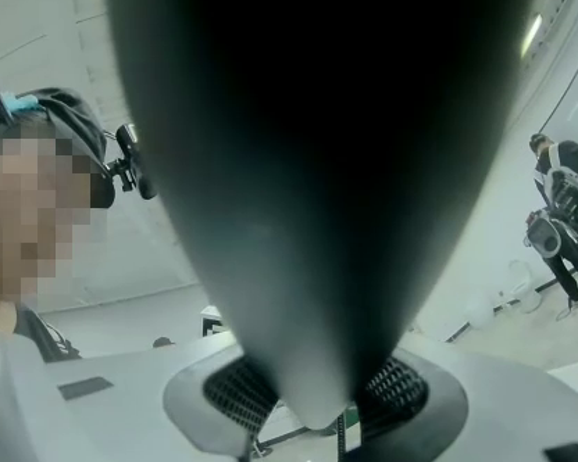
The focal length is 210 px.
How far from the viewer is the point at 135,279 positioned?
2.75 m

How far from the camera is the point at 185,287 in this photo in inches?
124.84

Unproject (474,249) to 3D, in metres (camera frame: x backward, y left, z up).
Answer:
(-2.915, -3.320, -0.371)

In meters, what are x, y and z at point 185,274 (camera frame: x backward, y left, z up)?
(-2.828, 1.447, -0.600)

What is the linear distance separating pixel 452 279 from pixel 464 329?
3.421ft

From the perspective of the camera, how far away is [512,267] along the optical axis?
7.066 ft

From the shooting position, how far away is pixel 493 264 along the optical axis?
256.7 cm

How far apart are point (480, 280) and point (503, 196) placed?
5.327 feet

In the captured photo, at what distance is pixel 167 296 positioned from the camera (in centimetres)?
305.7

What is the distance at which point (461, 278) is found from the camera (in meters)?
3.24

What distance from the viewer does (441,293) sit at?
3364mm

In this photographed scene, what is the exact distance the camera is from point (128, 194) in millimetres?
1521

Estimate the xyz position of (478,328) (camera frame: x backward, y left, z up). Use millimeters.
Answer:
(-2533, -3143, -1731)

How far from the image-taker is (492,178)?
236.4 cm
